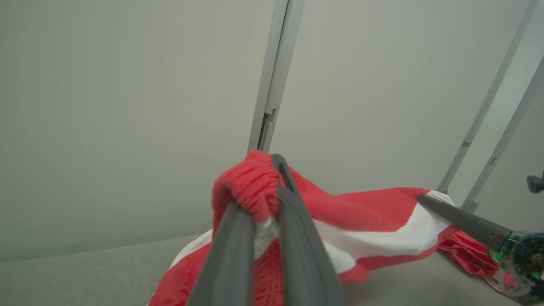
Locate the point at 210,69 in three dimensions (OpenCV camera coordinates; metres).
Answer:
(-0.135, -0.165, 0.458)

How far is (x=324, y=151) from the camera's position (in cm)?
68.2

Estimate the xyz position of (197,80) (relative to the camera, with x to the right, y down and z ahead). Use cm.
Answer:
(-16.3, -14.0, 45.5)

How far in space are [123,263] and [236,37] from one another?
44.7cm

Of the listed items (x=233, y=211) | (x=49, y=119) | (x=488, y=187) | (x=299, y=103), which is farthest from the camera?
(x=488, y=187)

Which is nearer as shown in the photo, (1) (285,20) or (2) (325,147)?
(1) (285,20)

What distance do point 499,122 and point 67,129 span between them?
1518 mm

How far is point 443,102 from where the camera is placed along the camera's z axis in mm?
834

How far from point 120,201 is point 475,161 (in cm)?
147.4

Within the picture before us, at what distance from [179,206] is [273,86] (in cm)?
39.8

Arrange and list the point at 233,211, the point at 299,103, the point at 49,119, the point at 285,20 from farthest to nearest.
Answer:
1. the point at 299,103
2. the point at 285,20
3. the point at 49,119
4. the point at 233,211

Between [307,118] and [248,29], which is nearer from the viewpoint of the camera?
[248,29]

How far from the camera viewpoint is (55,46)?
344mm

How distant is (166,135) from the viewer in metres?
0.472

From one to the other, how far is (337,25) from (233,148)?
418 millimetres

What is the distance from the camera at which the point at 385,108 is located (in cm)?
71.6

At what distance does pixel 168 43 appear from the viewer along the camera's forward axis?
1.344ft

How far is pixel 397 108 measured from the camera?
29.13 inches

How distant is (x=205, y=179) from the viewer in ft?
1.810

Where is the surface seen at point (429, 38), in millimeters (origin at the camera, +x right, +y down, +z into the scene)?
(506, -339, 658)

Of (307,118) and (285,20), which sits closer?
(285,20)

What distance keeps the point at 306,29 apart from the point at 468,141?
104.2 centimetres

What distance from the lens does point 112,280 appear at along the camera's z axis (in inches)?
9.00
